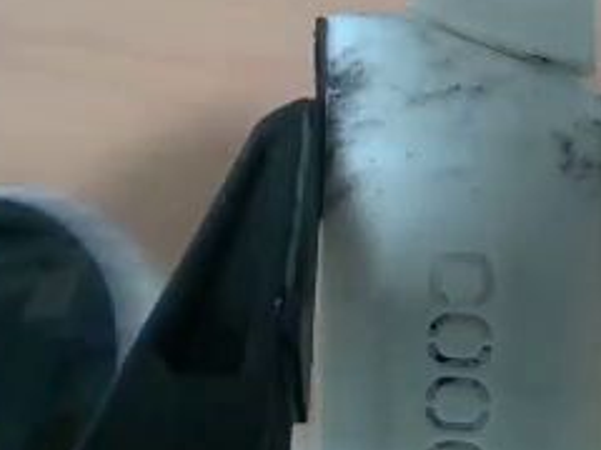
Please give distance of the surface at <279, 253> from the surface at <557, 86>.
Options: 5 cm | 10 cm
5 cm

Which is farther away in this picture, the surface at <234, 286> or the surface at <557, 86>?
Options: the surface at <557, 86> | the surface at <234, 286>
the surface at <557, 86>

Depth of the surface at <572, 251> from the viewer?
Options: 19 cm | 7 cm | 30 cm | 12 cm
12 cm

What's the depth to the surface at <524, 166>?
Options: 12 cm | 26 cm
12 cm

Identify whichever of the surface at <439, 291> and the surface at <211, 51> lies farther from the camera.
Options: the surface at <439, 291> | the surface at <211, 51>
the surface at <211, 51>

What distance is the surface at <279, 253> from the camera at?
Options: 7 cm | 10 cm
10 cm

